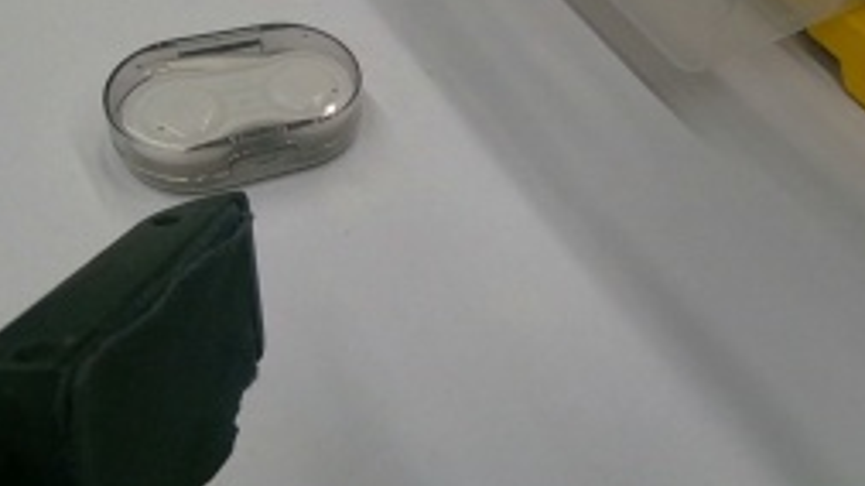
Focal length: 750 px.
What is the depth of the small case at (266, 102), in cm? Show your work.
Actual size: about 6.3 cm
Endpoints: (111, 131), (360, 86)
Apparent size = sqrt((360 - 111)^2 + (131 - 86)^2) = 253 px
Distance from the camera = focal length * actual size / apparent size = 750 * 6.3 / 253 = 18.7 cm
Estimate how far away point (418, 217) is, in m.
0.200
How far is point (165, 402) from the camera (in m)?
0.070
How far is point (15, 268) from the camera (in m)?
0.170
